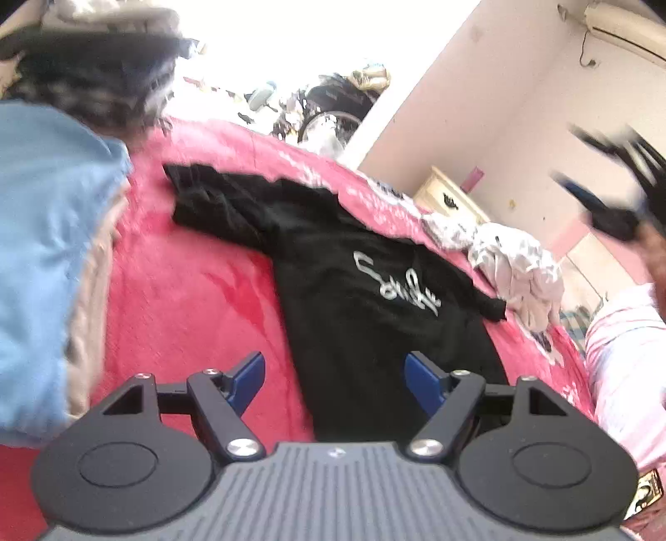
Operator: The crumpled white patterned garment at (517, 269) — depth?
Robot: ~759 millimeters.
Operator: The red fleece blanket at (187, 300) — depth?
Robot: ~244 millimeters.
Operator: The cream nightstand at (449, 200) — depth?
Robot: ~1583 millimeters.
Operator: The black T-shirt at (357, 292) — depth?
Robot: ~376 millimeters.
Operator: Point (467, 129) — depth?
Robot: ~1684 millimeters.
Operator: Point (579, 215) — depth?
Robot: ~1254 millimeters.
